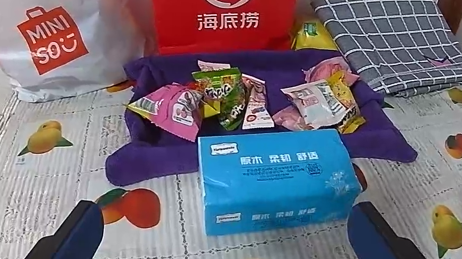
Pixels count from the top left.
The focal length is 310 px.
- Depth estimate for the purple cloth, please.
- ~338mm.
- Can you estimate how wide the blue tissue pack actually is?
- ~97mm.
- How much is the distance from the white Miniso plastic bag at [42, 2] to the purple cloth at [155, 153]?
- ~254mm.
